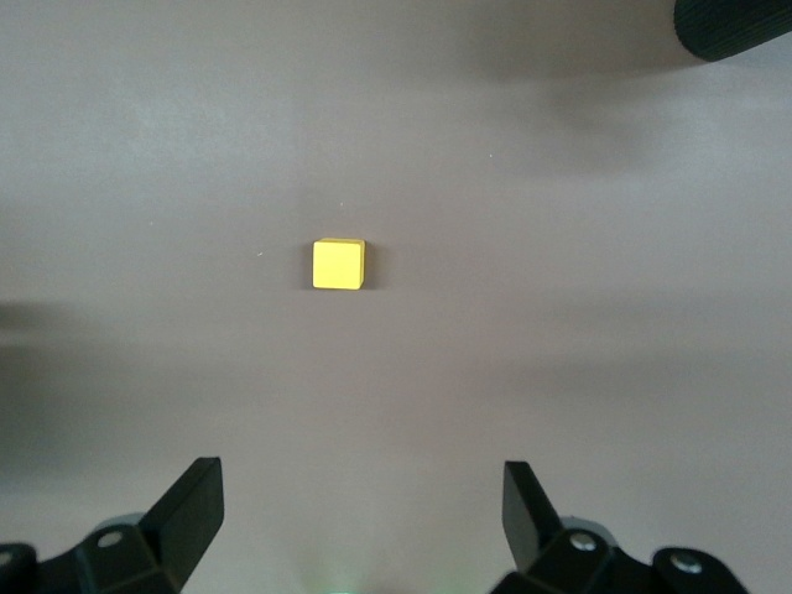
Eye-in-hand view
Would you mind estimating how wide the block at (338, 262) is? The true width of the block at (338, 262) is 5.7 centimetres.
distance camera the block at (338, 262) The distance between the camera and the block at (338, 262) comes out to 51.2 centimetres.
